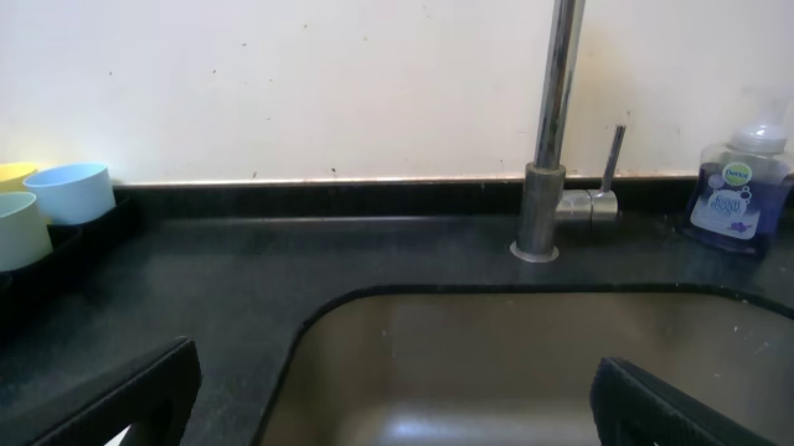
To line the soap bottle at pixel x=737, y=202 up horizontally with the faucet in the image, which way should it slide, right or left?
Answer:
left
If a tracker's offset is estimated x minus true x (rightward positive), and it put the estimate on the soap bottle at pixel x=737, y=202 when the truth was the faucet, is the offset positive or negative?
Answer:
positive
